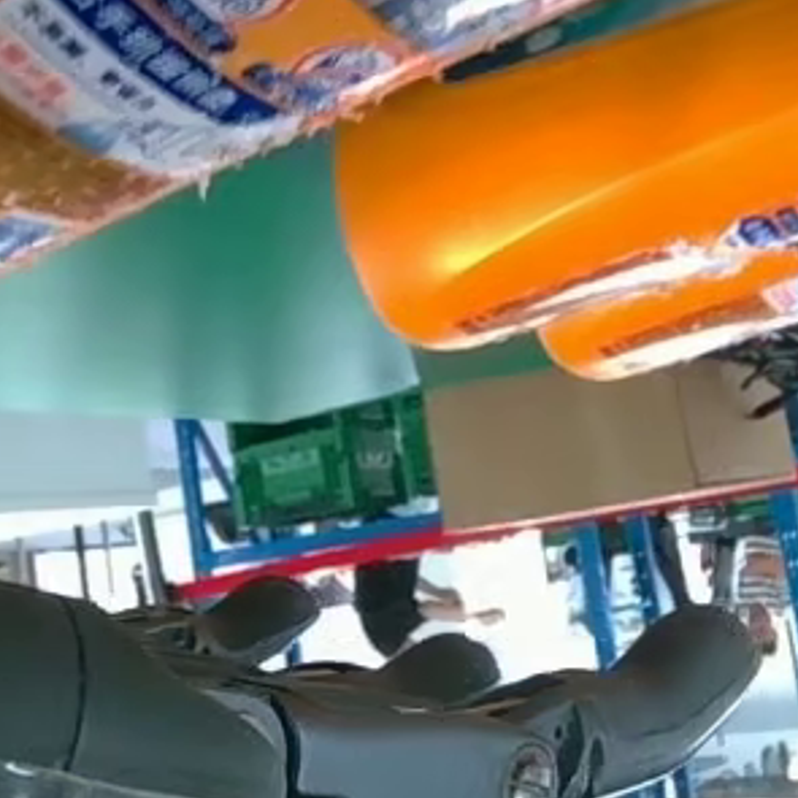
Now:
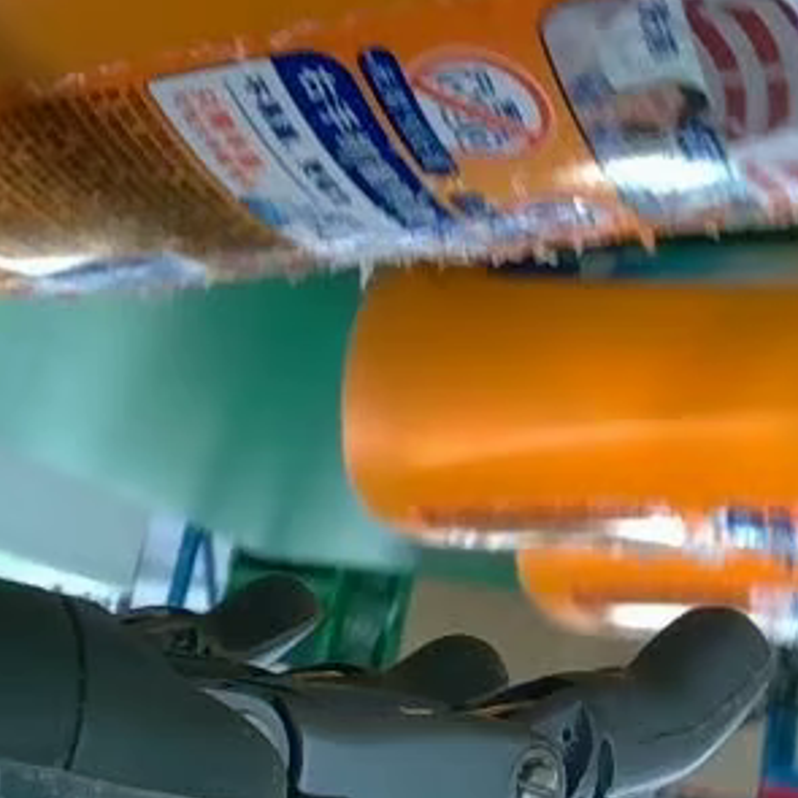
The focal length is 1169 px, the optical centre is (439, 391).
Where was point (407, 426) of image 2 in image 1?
[418, 247]
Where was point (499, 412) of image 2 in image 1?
[500, 208]
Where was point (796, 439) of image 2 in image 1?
[783, 137]
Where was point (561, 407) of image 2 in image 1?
[557, 183]
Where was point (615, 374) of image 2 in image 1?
[597, 135]
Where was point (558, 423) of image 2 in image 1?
[559, 198]
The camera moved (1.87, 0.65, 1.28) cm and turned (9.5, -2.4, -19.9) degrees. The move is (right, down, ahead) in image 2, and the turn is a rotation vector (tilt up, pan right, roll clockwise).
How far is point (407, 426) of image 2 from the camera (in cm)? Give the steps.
Match in image 1: (418, 247)
Lens distortion: small
Without the rotation = (418, 247) rotated by (-9.5, 2.4, 19.9) degrees = (483, 448)
Parallax in x = 483 − 407 = 76 px
Pixels from centre = 483 − 439 = 44 px
Depth = (focal length × move right − pixels from centre × move ahead) ÷ parallax = (1169 × 1.87 − 44 × 1.28) ÷ 76 = (2186.03 − 56.32) ÷ 76 = 2129.71 ÷ 76 = 28.0 cm
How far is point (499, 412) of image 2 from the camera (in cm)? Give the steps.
Match in image 1: (500, 208)
Lens distortion: small
Without the rotation = (500, 208) rotated by (-9.5, 2.4, 19.9) degrees = (573, 439)
Parallax in x = 573 − 499 = 74 px
Pixels from centre = 573 − 439 = 134 px
Depth = (focal length × move right − pixels from centre × move ahead) ÷ parallax = (1169 × 1.87 − 134 × 1.28) ÷ 74 = (2186.03 − 171.52) ÷ 74 = 2014.51 ÷ 74 = 27.2 cm
